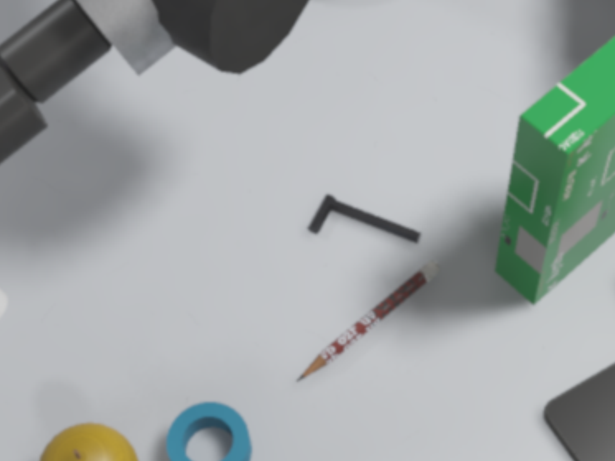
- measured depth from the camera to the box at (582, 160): 73 centimeters.
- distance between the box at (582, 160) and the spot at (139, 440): 33 centimeters.
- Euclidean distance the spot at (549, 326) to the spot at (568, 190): 14 centimeters.
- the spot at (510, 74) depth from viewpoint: 96 centimeters.
